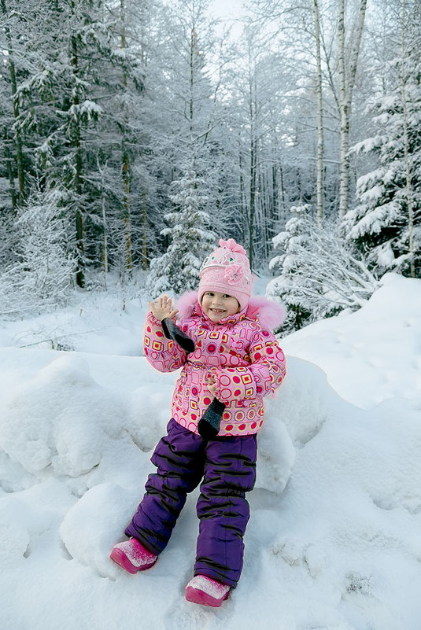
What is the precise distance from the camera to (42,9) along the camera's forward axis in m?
11.7

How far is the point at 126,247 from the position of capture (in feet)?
47.6

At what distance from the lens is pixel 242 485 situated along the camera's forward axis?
1.59 metres

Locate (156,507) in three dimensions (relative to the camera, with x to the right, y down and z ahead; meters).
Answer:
(-0.23, 0.82, 1.53)

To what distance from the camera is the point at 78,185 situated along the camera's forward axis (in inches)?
501

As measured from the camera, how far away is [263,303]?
202 centimetres

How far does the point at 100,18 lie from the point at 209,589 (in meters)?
16.0

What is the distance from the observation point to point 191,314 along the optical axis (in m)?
2.05

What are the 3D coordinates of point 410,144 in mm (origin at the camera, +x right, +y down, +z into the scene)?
(3993, -3411, 7223)

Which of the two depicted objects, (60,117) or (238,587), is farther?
(60,117)

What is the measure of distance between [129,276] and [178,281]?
3.58 m

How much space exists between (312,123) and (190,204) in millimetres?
13041

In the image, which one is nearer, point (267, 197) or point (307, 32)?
point (307, 32)

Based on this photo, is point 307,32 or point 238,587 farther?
point 307,32

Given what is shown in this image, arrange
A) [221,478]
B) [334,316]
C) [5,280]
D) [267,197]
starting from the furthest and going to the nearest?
1. [267,197]
2. [5,280]
3. [334,316]
4. [221,478]

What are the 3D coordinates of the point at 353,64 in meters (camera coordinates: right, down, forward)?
(4.11, -7.20, 10.37)

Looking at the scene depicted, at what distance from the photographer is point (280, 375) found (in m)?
1.72

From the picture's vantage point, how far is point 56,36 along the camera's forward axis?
12227 mm

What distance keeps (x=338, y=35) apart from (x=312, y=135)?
51.2 feet

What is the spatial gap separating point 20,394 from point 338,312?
243 inches

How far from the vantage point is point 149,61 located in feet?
52.2

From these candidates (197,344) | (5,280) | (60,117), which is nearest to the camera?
(197,344)

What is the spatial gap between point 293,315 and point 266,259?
15044 mm
